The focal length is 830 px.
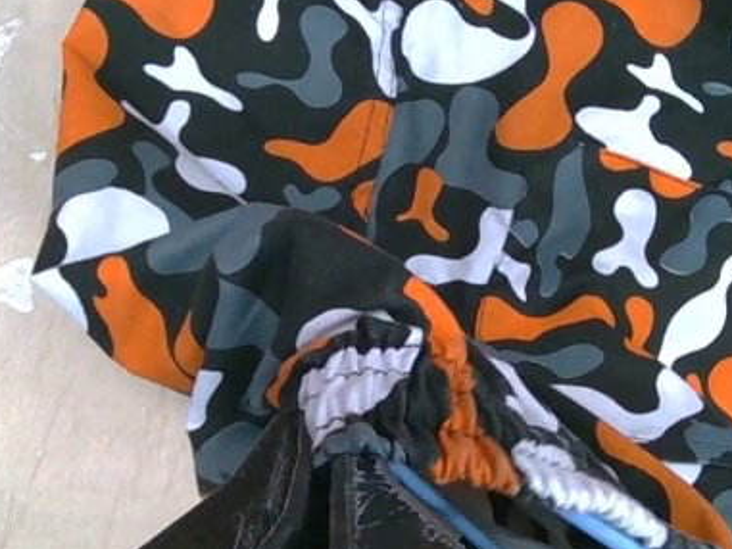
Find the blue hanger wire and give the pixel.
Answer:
(460, 521)

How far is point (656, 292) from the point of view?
314mm

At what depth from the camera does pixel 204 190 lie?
0.810 feet

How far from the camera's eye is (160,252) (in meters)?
0.22

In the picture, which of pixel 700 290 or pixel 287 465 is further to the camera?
pixel 700 290

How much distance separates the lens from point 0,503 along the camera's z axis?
272mm

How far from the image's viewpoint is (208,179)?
256 mm

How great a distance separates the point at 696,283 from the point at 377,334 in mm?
209

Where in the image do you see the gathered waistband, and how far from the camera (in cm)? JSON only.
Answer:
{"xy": [389, 382], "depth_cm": 13.8}

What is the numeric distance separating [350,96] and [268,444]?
0.18 metres

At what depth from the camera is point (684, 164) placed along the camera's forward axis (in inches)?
12.05

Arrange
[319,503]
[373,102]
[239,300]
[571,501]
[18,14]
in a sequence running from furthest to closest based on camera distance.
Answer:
[373,102] → [18,14] → [239,300] → [571,501] → [319,503]

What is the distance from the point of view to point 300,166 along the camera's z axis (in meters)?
0.28

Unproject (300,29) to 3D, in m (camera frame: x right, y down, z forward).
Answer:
(-0.022, -0.080, 0.273)

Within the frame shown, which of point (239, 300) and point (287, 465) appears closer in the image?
point (287, 465)

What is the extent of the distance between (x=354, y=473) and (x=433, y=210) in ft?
0.65

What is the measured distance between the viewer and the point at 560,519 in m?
0.13

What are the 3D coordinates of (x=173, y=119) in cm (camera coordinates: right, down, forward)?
(-6.1, -4.9, 26.3)

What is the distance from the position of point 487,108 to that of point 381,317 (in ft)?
0.54
